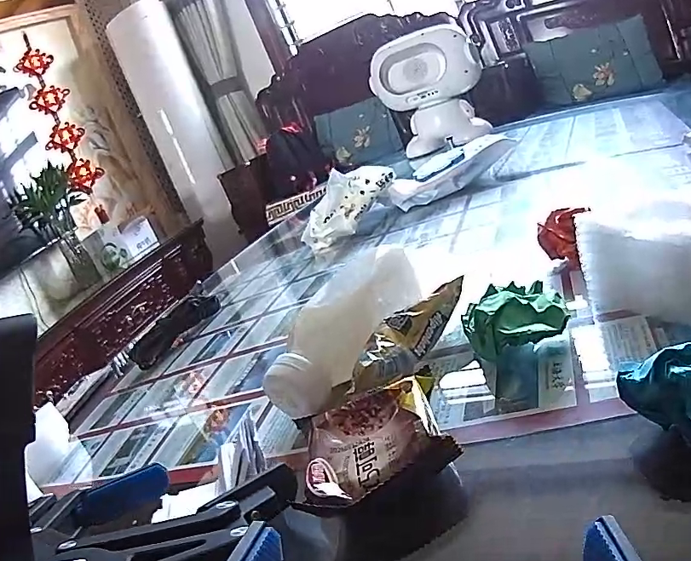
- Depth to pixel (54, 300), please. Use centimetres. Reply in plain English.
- The range from the camera to pixel (54, 300) is 215.6 centimetres.
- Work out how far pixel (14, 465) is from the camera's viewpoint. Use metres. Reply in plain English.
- Pixel (14, 465) is at a depth of 0.124 metres.
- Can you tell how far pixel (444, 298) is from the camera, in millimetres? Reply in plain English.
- From where the picture was taken, pixel (444, 298) is about 330 millimetres away.
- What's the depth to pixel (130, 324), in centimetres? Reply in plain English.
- Pixel (130, 324) appears at a camera distance of 183.9 centimetres.
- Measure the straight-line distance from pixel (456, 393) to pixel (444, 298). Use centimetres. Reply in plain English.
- The 3D distance between pixel (456, 393) and pixel (444, 298) comes to 7.3 centimetres.
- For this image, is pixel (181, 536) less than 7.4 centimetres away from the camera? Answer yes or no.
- no
